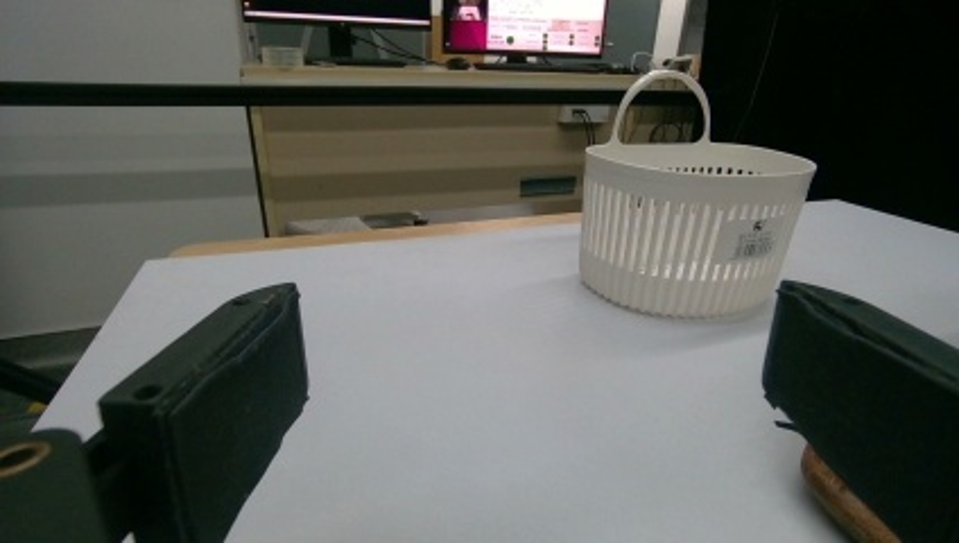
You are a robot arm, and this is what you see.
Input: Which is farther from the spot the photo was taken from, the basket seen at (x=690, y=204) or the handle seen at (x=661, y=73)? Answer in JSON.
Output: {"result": "handle"}
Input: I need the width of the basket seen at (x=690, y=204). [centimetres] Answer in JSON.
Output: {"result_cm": 14.4}
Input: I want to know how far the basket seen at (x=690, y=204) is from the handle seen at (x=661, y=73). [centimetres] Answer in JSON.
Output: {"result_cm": 13.3}
